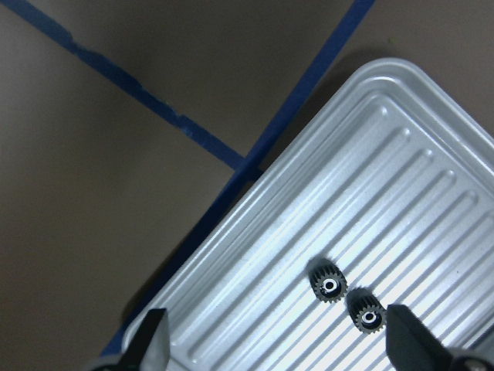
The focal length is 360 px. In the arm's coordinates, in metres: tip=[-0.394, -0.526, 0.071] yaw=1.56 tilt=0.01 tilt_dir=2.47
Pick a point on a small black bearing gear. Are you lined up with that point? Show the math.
Small black bearing gear: pixel (328, 282)
Spot straight below the gripper: (266, 261)
Offset right in the image ≈ 0.039 m
Offset up in the image ≈ -0.014 m
Image right, in the arm's axes = (cos(yaw), sin(yaw)) = (cos(1.56), sin(1.56)) = (0.011, 1.000)
Image up, in the arm's axes = (-sin(yaw), cos(yaw)) = (-1.000, 0.011)
Move = offset right × image right + offset up × image up = 0.039 × (0.011, 1.000) + (-0.014) × (-1.000, 0.011) = (0.014, 0.039) m
Goal = tip + move = (-0.394, -0.526) + (0.014, 0.039) = (-0.380, -0.487) m
Distance to move = √(0.014² + 0.039²) = 0.041 m
Lined up (within 0.02 m)? 0.041 ≥ 0.02, so no
